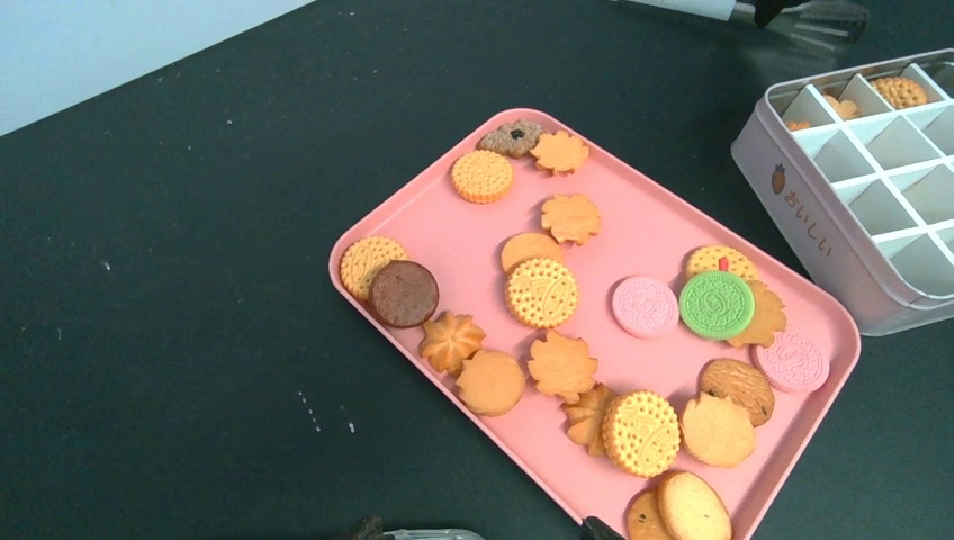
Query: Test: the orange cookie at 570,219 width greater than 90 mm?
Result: Nope.
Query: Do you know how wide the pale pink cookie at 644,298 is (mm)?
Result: 43 mm.
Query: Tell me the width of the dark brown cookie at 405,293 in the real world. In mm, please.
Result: 44 mm.
